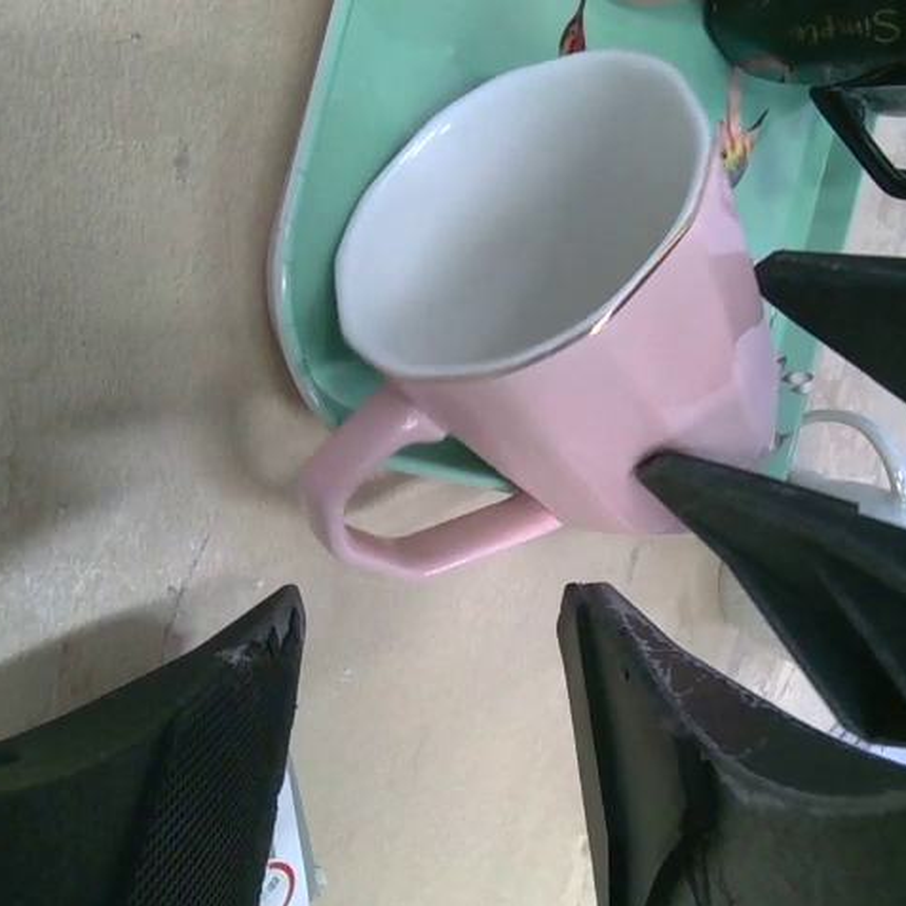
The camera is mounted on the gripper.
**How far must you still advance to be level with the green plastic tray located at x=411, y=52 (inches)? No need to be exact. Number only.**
5

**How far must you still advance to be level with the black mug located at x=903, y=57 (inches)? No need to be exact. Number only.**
7

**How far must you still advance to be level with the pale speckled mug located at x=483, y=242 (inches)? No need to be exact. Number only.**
3

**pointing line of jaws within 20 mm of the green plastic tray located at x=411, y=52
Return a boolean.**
false

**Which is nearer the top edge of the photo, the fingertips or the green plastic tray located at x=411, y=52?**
the green plastic tray located at x=411, y=52

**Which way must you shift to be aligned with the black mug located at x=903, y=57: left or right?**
right

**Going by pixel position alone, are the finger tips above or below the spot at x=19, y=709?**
above

